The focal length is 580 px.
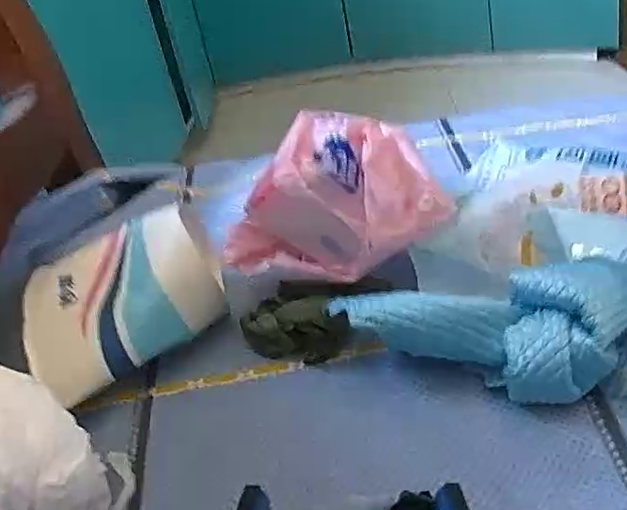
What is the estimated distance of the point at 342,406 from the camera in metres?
0.193

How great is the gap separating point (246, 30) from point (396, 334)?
1589mm

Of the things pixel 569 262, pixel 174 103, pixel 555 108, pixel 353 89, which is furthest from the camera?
pixel 353 89

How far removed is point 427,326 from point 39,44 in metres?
0.269

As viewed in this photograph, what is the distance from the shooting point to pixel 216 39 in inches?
63.60

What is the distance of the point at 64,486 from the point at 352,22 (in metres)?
1.629

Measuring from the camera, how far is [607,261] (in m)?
0.167

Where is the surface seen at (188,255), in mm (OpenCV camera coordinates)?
(-47, -1, 215)

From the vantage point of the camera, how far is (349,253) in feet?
0.663

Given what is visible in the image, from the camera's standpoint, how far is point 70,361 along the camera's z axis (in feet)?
0.677

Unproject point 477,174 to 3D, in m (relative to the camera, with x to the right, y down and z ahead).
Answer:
(0.066, -0.034, 0.229)

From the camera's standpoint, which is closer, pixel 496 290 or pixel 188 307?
pixel 496 290

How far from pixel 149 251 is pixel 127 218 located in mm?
101

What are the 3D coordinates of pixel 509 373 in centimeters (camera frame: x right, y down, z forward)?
(6.0, 3.5, 16.6)

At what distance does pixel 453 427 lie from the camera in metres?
0.175

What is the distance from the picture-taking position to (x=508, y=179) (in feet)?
0.702

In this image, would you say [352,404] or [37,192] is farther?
[37,192]

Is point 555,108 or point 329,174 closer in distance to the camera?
point 329,174

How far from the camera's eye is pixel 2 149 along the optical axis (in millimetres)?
238

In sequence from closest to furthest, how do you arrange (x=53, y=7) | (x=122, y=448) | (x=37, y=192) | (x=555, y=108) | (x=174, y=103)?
(x=122, y=448), (x=37, y=192), (x=555, y=108), (x=53, y=7), (x=174, y=103)

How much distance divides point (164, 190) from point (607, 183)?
24.3 centimetres

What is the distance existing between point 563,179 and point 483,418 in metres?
0.094

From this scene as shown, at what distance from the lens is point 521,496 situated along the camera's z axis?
0.148 meters
